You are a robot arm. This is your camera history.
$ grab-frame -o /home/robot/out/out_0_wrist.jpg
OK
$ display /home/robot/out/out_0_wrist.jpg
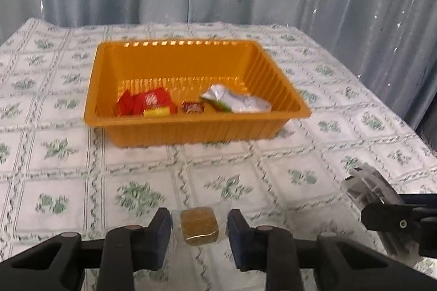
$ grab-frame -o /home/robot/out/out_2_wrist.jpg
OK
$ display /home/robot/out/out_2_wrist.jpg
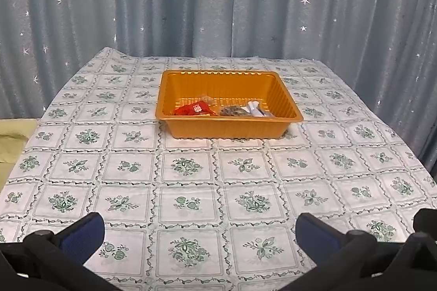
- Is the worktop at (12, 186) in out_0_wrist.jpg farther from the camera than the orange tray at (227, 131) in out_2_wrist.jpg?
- no
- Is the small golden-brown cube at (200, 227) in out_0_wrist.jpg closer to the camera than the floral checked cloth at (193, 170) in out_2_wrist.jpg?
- yes
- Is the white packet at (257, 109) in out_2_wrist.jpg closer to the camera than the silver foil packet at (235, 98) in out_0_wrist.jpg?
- no
